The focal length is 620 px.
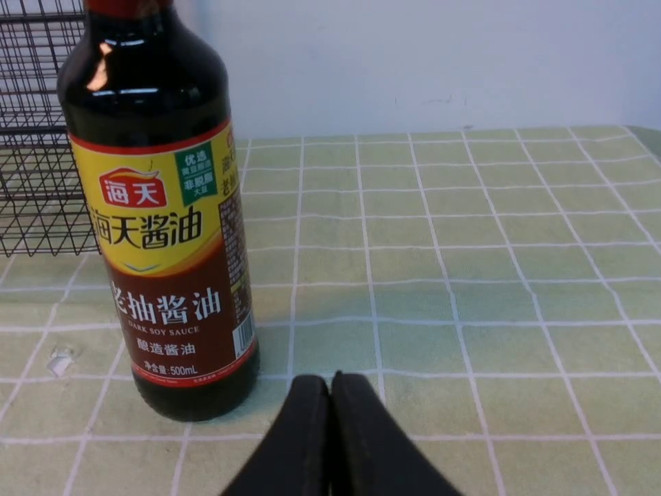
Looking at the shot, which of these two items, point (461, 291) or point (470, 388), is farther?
point (461, 291)

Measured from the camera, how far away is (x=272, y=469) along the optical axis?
82 millimetres

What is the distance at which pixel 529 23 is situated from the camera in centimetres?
54.5

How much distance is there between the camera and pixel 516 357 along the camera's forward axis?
1.155 feet

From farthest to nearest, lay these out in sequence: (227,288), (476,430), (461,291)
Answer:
(461,291) → (476,430) → (227,288)

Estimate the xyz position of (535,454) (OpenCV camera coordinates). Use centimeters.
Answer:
(9.6, 9.7, 29.8)

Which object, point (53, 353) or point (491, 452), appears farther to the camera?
point (53, 353)

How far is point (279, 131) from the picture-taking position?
0.598m

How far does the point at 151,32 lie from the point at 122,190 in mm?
55

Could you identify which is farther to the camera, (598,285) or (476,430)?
(598,285)

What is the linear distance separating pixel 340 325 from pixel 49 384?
166mm

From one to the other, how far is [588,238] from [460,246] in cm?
9.2

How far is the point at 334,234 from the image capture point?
45.8 centimetres

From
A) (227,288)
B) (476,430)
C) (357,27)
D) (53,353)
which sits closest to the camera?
(227,288)

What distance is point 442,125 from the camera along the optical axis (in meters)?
0.601

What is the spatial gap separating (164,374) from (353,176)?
11.42 inches

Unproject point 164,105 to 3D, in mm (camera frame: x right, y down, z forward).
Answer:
(-56, -48, 211)

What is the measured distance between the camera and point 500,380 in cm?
33.8

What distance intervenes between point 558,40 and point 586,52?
29 mm

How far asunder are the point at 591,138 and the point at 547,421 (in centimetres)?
35.6

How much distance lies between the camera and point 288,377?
339mm

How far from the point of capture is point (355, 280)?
41.2cm

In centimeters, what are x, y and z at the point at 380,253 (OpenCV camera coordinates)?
(3.5, 0.4, 43.7)
